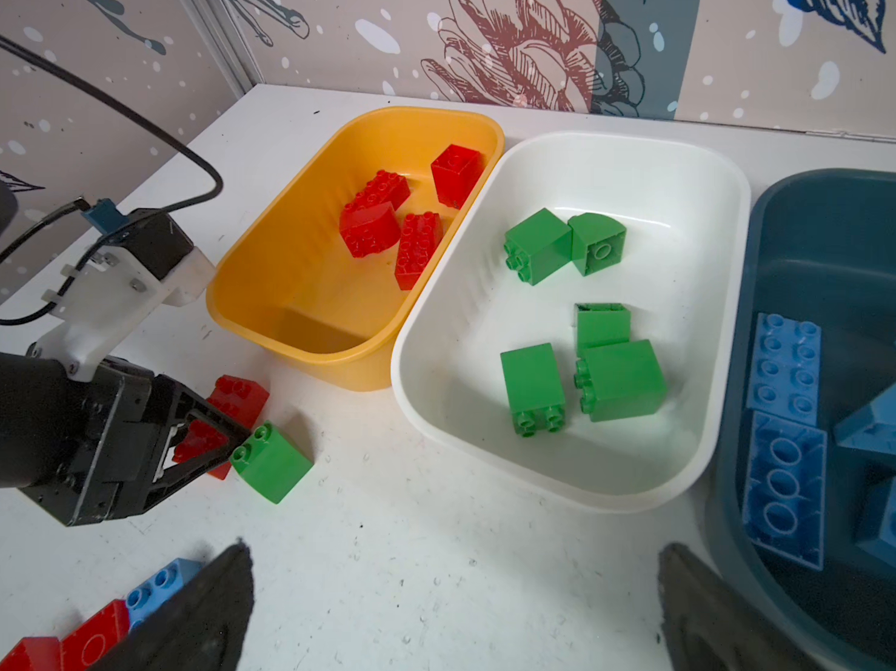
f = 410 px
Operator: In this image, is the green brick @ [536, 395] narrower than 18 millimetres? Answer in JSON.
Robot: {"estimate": false}
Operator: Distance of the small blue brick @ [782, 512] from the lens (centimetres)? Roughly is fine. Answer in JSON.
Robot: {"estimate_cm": 19}
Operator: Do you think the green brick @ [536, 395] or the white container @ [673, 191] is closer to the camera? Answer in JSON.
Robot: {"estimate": "green brick"}
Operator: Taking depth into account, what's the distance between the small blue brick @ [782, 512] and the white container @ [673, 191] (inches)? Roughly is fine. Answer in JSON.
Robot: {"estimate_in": 8}
